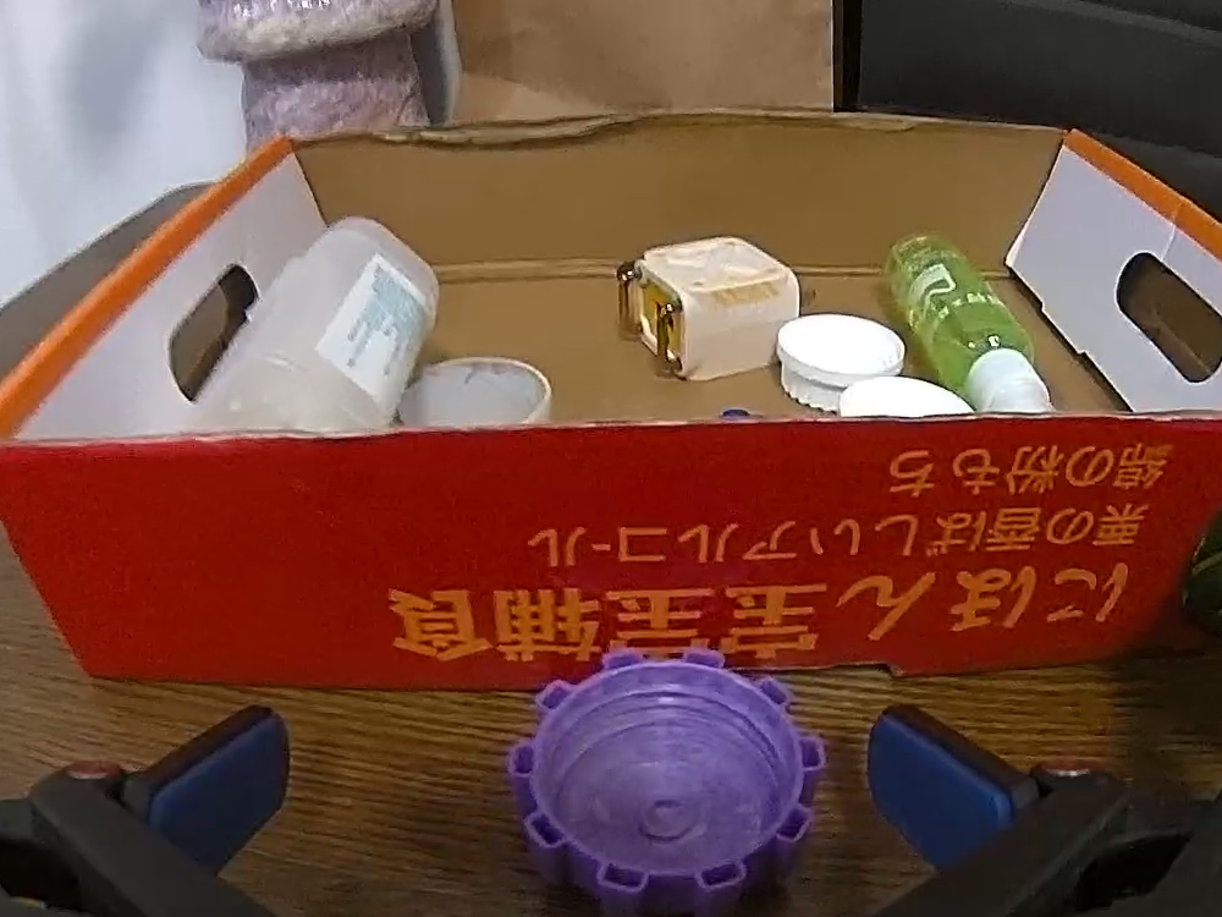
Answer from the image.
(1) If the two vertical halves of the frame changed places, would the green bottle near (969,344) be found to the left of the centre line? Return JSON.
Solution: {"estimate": "yes"}
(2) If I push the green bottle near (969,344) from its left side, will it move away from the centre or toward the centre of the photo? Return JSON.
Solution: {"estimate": "away from the centre"}
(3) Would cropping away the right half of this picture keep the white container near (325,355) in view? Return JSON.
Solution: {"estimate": "yes"}
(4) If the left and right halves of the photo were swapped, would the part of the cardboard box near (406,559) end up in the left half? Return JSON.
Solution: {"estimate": "no"}
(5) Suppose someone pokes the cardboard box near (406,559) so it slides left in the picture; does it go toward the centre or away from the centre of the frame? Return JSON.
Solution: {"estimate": "away from the centre"}
